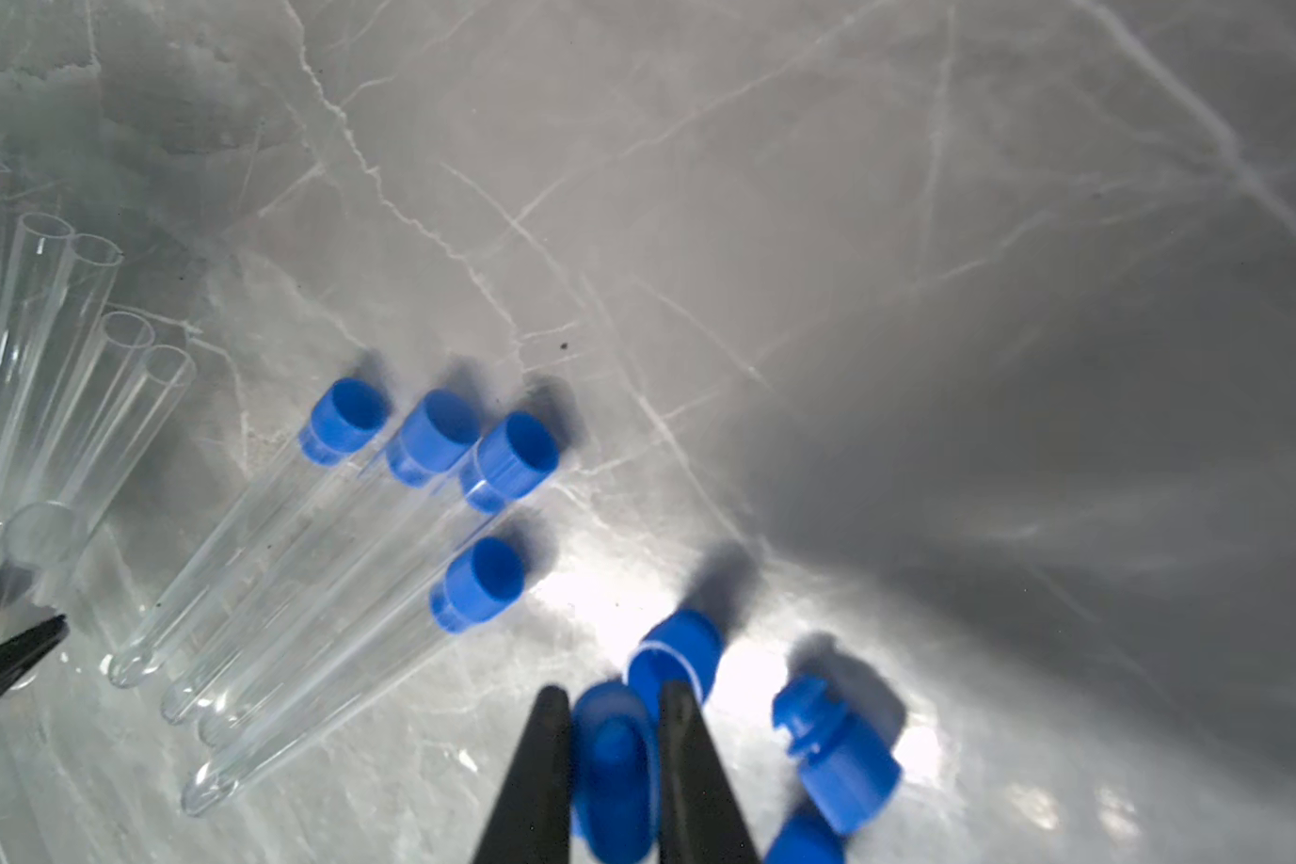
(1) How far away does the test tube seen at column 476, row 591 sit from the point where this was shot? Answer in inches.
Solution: 5.4in
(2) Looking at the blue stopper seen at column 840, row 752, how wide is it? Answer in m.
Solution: 0.014m
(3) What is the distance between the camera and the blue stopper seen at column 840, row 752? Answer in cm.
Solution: 10.7cm
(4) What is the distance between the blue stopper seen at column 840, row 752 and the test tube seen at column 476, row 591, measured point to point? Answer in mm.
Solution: 75mm
